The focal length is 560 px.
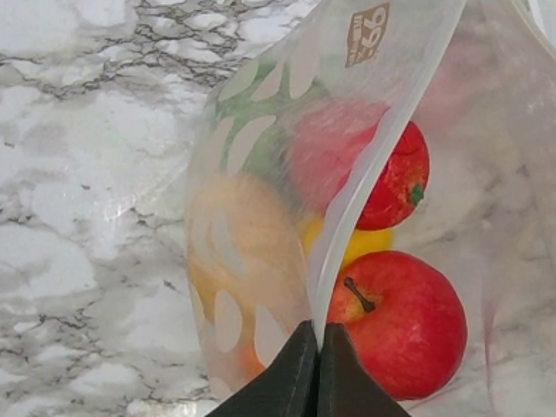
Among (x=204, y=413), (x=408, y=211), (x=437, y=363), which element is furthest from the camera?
(x=204, y=413)

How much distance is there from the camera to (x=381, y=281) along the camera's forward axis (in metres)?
0.267

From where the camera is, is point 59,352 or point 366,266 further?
point 59,352

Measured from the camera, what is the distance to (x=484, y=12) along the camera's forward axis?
1.227 ft

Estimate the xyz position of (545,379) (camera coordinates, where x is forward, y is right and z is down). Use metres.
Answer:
(0.368, 0.191, 0.121)

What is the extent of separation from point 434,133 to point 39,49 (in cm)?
26.4

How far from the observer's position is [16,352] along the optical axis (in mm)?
379

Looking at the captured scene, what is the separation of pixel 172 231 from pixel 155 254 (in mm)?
19

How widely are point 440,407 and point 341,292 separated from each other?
15.7 centimetres

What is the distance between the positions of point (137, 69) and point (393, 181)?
20.7 centimetres

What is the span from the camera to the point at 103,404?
0.376 metres

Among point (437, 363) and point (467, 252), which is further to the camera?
point (467, 252)

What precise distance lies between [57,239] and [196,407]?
0.143m

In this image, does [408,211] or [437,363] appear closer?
[437,363]

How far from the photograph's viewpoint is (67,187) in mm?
384

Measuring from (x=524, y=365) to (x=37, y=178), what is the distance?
353 millimetres

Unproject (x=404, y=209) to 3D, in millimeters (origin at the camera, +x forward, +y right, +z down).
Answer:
(271, 63, 1)

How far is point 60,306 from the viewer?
14.96 inches

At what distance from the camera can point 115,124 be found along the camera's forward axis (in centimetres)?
38.5

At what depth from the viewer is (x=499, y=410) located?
0.368 metres

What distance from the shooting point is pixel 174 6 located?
38.8 cm

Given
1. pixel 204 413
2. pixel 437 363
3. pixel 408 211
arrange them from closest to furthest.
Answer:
pixel 437 363 < pixel 408 211 < pixel 204 413

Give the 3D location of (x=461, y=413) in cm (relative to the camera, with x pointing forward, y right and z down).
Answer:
(36.9, 12.9, 14.4)
